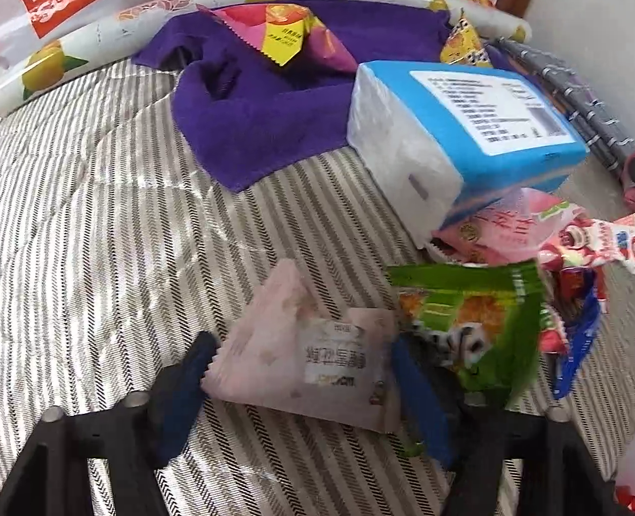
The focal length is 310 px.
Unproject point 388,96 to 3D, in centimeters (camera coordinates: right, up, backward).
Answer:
(3.4, 7.6, -13.1)

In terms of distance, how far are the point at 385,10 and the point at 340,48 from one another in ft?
0.64

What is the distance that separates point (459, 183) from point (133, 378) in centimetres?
15.9

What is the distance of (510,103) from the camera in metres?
0.14

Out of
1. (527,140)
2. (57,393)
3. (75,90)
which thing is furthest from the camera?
(75,90)

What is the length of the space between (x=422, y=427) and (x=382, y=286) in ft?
0.25

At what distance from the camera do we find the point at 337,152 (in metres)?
0.18

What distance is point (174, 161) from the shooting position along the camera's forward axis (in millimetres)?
170

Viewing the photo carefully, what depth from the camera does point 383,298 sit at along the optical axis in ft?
0.47

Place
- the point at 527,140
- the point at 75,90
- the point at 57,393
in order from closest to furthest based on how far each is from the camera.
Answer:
the point at 57,393, the point at 527,140, the point at 75,90

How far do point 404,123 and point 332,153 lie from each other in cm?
6.2

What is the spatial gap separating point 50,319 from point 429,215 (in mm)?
198

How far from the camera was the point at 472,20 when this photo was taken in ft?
1.14

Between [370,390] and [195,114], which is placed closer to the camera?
[370,390]

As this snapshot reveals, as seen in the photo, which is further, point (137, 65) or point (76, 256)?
point (137, 65)

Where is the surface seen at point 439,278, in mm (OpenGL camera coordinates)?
(42, -7, -102)

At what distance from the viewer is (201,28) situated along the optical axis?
0.23 m

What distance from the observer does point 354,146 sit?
18.1cm

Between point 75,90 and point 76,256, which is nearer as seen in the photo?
point 76,256

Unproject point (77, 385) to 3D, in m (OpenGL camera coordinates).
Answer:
(-0.111, -0.060, -0.104)

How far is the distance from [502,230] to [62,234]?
231mm

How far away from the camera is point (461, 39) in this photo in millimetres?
229

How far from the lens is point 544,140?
13.4 cm
